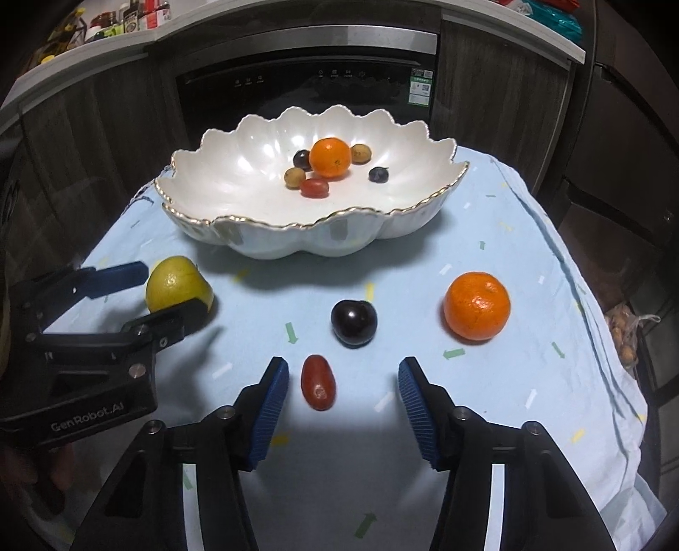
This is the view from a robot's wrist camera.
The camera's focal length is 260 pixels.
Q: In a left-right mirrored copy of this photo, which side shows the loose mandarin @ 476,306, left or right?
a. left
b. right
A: a.
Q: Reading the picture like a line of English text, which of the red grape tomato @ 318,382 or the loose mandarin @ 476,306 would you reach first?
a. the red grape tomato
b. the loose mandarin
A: a.
